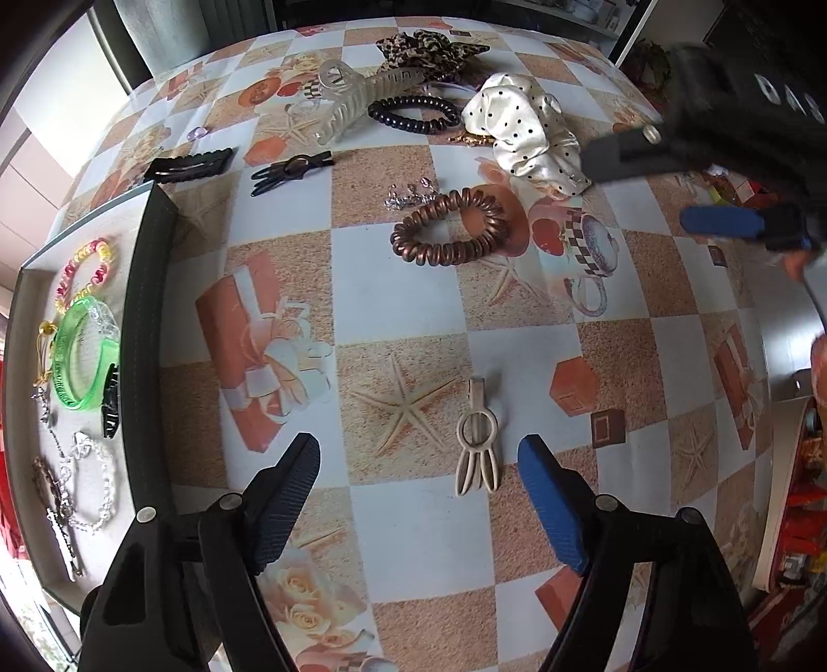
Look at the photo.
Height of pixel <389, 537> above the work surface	0 centimetres
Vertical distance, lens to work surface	15 centimetres
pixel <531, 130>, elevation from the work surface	4 centimetres
